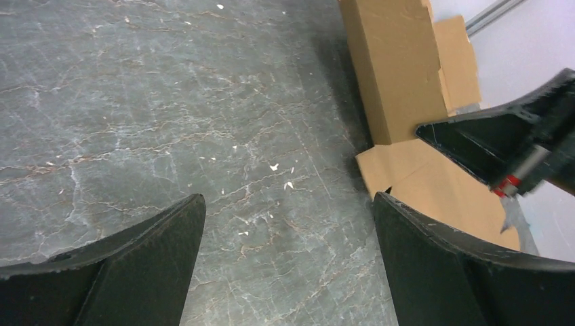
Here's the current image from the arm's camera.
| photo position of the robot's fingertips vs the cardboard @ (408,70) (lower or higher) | Lower. |
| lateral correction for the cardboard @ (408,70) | Right. |
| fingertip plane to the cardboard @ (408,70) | 17.9 centimeters. |
